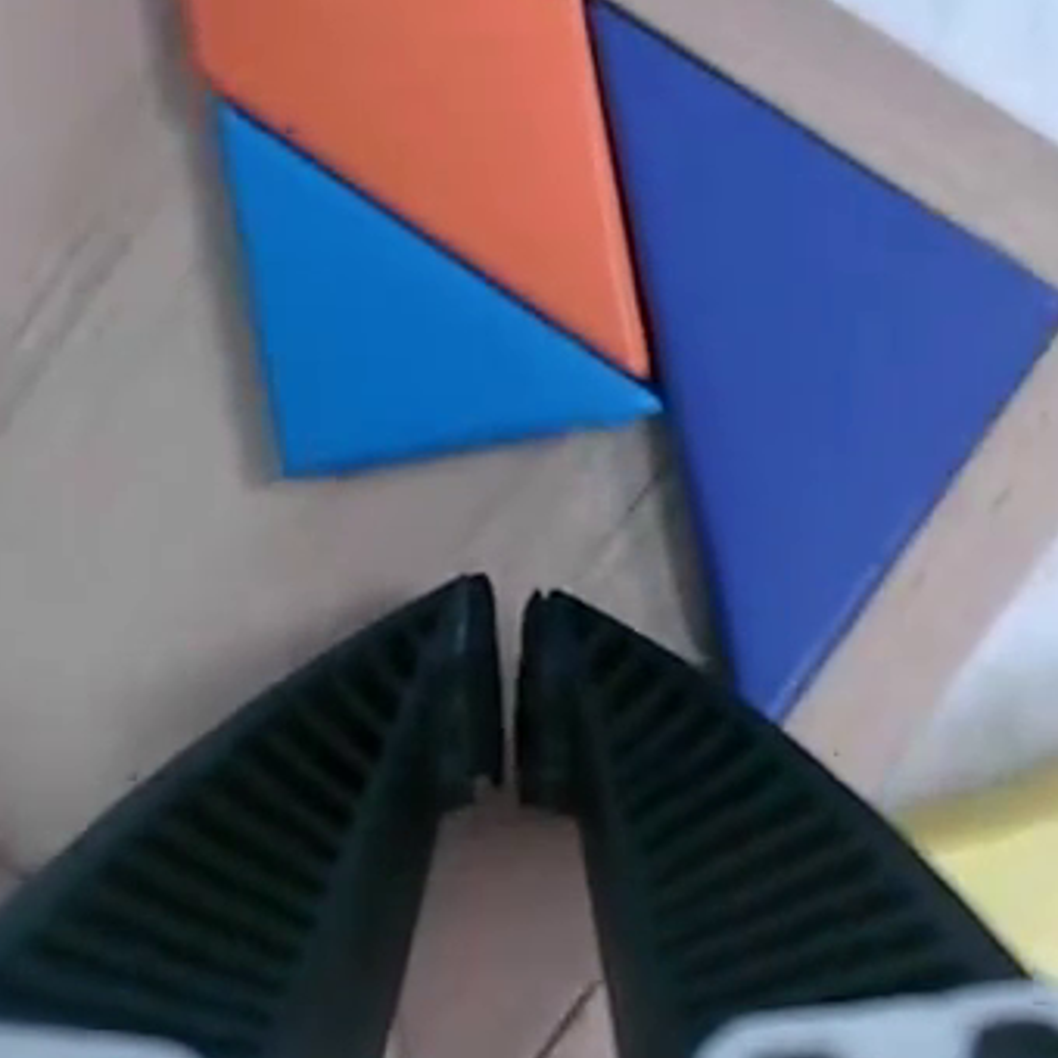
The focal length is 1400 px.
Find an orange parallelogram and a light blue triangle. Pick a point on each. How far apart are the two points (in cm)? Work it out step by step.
Orange parallelogram: at (384, 32), depth ≈ 12.5 cm
Light blue triangle: at (384, 325), depth ≈ 12.7 cm
Gap in the image plane ≈ 2.6 cm
Depth gap = 12.7 - 12.5 = 0.2 cm
Straight-line distance = sqrt(gap in the image plane^2 + depth gap^2) = sqrt(2.6^2 + 0.2^2) = 2.6 cm
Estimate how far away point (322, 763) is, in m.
0.104
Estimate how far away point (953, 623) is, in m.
0.124
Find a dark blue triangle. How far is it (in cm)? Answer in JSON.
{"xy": [816, 340], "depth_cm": 12.3}
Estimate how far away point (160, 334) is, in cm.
13.4
